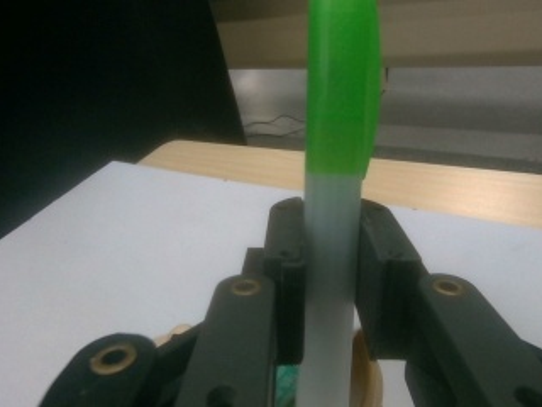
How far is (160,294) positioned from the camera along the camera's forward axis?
0.286 m

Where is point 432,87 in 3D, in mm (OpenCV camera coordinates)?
(913, -654, 2014)

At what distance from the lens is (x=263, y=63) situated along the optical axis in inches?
67.32

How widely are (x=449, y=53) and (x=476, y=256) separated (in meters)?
1.345

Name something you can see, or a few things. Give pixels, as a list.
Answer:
- green-capped marker (341,109)

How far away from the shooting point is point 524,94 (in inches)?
68.43

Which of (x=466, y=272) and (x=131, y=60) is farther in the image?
(x=131, y=60)

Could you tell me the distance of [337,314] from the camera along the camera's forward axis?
3.40 inches

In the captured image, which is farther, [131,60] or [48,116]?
[131,60]

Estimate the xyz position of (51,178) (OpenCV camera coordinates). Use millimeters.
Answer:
(-474, -53, 826)

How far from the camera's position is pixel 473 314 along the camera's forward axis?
5.9 centimetres

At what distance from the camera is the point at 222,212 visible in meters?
0.351

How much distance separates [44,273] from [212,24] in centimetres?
102.0

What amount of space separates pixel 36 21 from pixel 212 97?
48.8cm

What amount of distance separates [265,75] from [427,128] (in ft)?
4.098

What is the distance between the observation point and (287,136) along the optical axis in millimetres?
1909

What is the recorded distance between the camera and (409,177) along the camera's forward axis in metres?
0.360

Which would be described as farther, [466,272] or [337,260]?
[466,272]
